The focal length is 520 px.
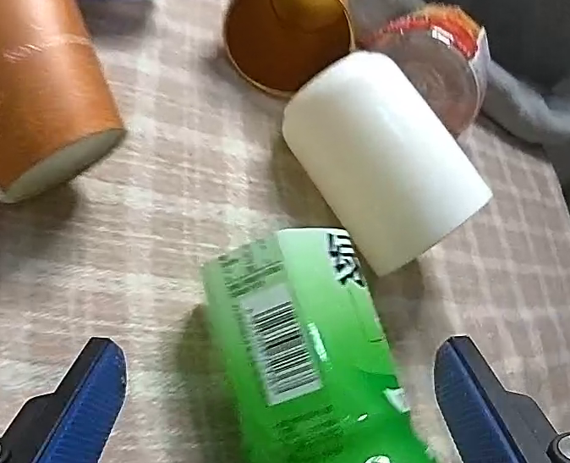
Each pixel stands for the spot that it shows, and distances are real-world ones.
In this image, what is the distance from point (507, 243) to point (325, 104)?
0.231m

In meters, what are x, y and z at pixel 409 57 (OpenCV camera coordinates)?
(0.077, -0.106, 0.301)

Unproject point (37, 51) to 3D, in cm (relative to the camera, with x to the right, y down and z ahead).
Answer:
(-7.8, -5.6, 14.4)

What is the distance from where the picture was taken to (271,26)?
1.020 ft

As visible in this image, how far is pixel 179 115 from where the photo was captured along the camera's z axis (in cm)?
24.8

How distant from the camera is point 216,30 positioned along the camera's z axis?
295mm

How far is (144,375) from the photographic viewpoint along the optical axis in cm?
17.9

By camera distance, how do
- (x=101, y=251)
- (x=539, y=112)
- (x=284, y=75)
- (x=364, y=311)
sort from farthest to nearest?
(x=539, y=112), (x=284, y=75), (x=101, y=251), (x=364, y=311)

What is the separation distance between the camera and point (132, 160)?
0.719 ft

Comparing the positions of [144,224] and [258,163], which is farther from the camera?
[258,163]

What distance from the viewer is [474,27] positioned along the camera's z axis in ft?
1.118

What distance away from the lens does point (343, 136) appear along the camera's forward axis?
9.39 inches

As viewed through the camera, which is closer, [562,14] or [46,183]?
[46,183]

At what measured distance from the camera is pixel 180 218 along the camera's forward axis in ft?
0.727

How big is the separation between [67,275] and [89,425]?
0.318 feet

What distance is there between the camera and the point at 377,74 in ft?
0.785

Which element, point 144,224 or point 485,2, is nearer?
point 144,224

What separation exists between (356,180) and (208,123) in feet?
0.262

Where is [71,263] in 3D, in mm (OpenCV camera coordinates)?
(-79, 12, 182)

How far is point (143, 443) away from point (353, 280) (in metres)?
0.093

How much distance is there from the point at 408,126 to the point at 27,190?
16.7cm

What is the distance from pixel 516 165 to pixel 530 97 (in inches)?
2.85

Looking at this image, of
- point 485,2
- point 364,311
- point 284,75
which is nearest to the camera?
point 364,311
